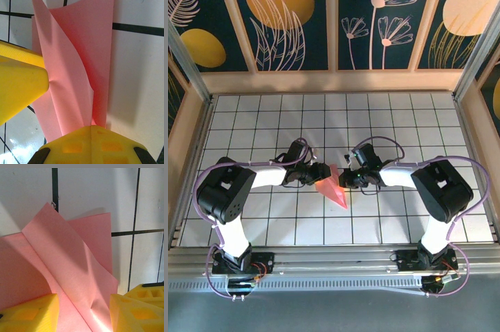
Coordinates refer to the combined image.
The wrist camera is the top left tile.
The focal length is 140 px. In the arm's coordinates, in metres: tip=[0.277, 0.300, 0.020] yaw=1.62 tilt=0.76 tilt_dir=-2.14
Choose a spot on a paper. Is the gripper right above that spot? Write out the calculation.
Paper: at (71, 51)
Going straight down, the gripper lands at: (98, 128)
Offset right in the picture ≈ -0.017 m
Offset up in the picture ≈ 0.059 m
Picture right, in the arm's axes = (cos(yaw), sin(yaw)) = (cos(1.62), sin(1.62)) = (-0.049, 0.999)
Picture up, in the arm's axes = (-sin(yaw), cos(yaw)) = (-0.999, -0.049)
Move = offset right × picture right + offset up × picture up = -0.017 × (-0.049, 0.999) + 0.059 × (-0.999, -0.049) = (-0.058, -0.020) m
New position = tip + move = (0.277, 0.300) + (-0.058, -0.020) = (0.219, 0.280) m
Distance to move = √((-0.058)² + (-0.020)²) = 0.061 m
Lined up (within 0.02 m)? 0.061 ≥ 0.02, so no
